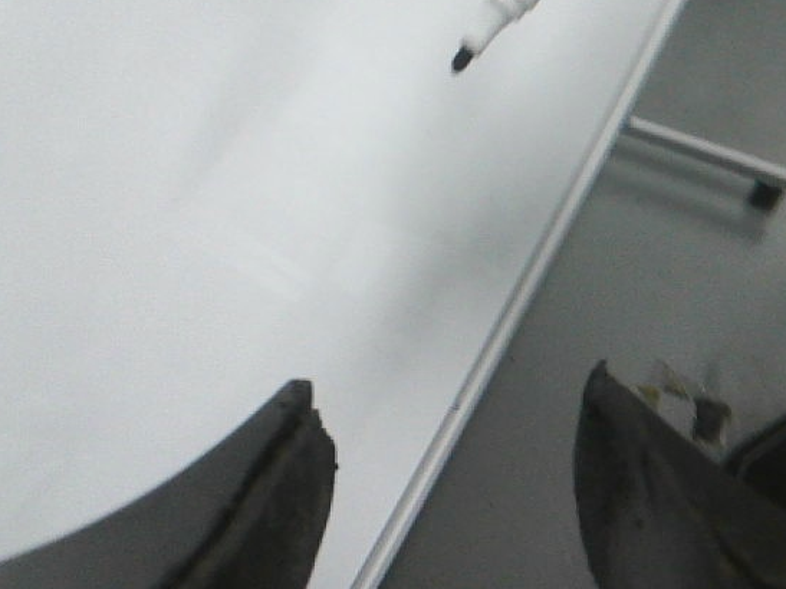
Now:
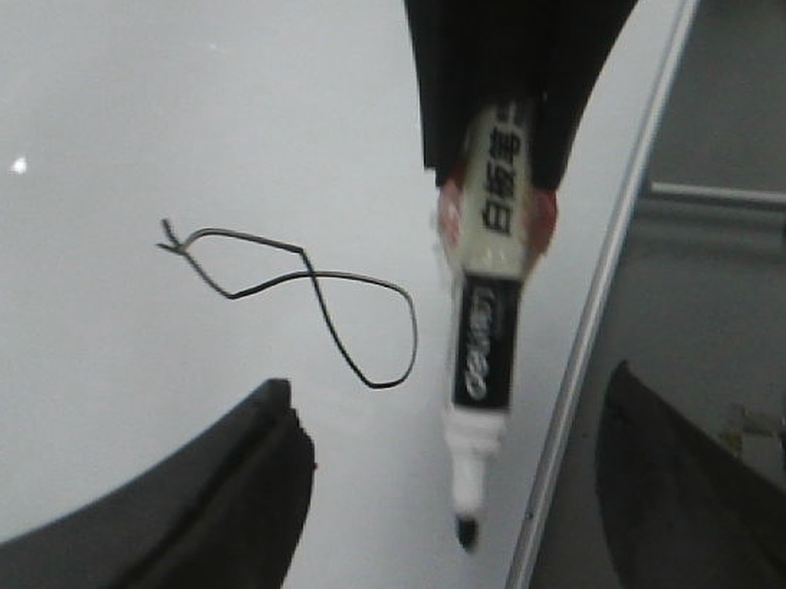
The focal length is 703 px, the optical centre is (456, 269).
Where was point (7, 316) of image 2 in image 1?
out of view
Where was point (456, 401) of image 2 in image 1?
moved
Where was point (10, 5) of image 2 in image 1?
out of view
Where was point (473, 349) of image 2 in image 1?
moved
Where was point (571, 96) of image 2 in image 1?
moved
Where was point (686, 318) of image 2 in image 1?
[634, 264]
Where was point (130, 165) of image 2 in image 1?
out of view
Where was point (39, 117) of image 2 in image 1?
out of view
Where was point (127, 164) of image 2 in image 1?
out of view
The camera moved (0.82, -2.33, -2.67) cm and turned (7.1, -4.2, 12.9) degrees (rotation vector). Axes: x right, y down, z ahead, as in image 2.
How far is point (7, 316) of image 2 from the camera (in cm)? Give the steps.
Match in image 1: out of view, so can't triangulate
Depth by eye ≈ 31.1 cm
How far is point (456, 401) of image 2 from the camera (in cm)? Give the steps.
Match in image 1: it moved, so can't triangulate
Depth by eye ≈ 14.9 cm
